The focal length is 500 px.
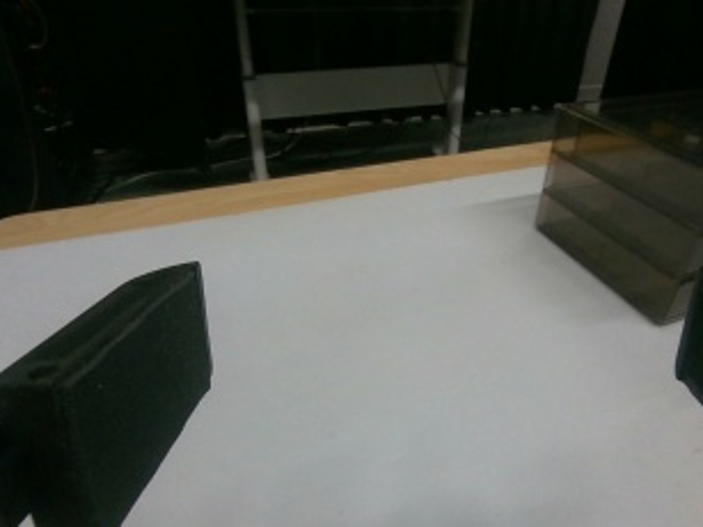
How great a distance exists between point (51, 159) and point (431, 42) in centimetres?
145.0

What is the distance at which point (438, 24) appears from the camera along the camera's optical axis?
2007 mm

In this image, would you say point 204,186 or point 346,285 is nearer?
point 346,285

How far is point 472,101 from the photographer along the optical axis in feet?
7.864

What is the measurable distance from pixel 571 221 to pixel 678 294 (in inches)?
3.69

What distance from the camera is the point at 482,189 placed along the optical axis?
0.457 m

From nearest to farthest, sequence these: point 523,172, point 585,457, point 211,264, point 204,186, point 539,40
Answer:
point 585,457 → point 211,264 → point 523,172 → point 204,186 → point 539,40

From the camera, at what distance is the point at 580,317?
0.308 metres

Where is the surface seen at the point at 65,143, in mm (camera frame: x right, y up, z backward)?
(-879, 371, -1616)

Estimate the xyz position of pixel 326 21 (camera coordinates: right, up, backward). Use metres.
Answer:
(-0.091, 0.905, -1.879)

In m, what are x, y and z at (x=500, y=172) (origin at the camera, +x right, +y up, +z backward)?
(0.148, 0.090, -0.484)

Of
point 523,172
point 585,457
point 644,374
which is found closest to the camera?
point 585,457

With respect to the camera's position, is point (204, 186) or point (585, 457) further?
point (204, 186)

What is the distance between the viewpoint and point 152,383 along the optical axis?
7.6cm

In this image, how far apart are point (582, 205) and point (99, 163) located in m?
1.970

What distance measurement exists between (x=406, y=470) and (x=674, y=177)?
218mm

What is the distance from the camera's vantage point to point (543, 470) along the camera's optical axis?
222 mm

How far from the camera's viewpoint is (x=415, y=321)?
1.012 feet

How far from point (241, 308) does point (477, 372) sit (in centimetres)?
15.2

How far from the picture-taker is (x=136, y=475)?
73 mm

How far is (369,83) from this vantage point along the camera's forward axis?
1780mm

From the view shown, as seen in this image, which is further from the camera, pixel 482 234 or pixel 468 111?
pixel 468 111

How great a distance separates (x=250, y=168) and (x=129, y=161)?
1.461 feet
